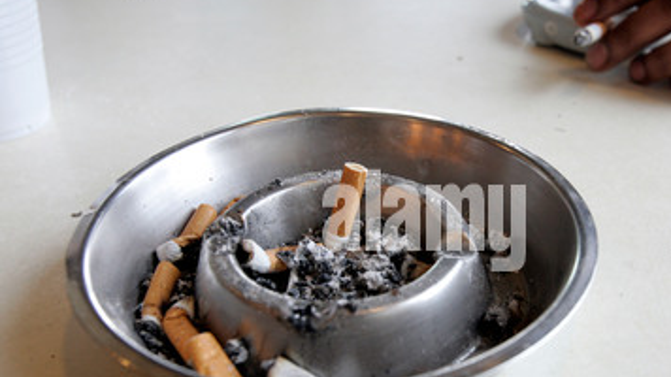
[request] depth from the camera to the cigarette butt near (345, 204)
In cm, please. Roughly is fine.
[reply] 38 cm
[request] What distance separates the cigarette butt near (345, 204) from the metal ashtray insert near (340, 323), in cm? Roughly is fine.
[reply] 5 cm
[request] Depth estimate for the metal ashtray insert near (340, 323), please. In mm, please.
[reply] 340 mm
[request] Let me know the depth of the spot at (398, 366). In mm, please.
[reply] 347 mm
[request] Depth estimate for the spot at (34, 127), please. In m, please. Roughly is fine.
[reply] 0.49 m
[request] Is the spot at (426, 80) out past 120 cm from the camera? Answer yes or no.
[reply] No
